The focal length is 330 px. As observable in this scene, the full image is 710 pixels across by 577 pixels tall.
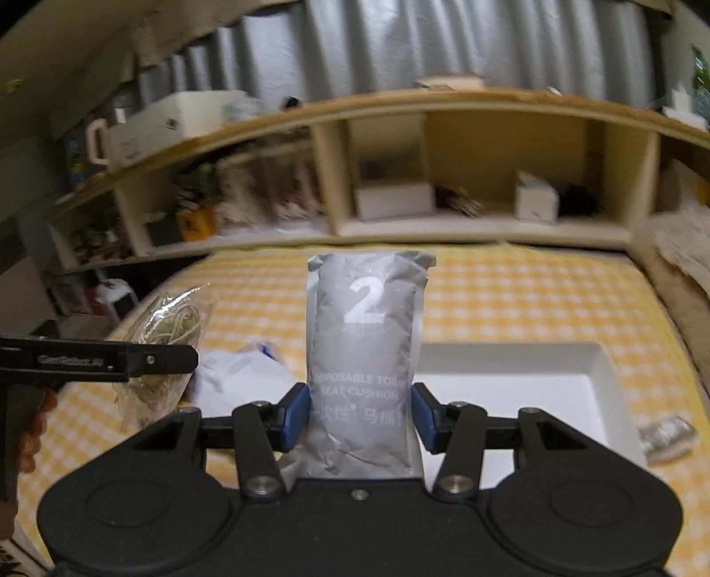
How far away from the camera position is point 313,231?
73.5 centimetres

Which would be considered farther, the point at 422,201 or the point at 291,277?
the point at 422,201

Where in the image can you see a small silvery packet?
[666,437]

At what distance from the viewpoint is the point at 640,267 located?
0.473 m

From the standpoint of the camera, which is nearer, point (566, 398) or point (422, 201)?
point (566, 398)

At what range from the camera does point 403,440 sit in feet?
0.398

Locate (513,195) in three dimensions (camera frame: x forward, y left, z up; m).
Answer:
(0.756, -0.390, 0.290)

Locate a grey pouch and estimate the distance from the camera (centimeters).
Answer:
[366, 355], 13.0 centimeters

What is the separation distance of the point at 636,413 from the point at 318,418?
37.9cm

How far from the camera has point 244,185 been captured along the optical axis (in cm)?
77.4

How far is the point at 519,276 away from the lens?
20.18 inches

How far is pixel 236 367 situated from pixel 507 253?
0.499 metres

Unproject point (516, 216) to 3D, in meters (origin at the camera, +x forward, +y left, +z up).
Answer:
(0.656, -0.340, 0.202)

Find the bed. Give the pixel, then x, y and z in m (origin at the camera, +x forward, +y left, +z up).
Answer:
(510, 284), at (0.502, -0.242, 0.039)

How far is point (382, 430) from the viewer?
0.397ft

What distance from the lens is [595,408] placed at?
0.969 ft

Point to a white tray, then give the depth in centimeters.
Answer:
[595, 377], 31.6 centimeters

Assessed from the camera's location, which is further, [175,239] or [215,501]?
[175,239]

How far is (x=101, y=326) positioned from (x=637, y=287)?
1.718 meters

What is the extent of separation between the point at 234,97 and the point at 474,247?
0.735 meters

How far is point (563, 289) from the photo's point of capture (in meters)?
0.468
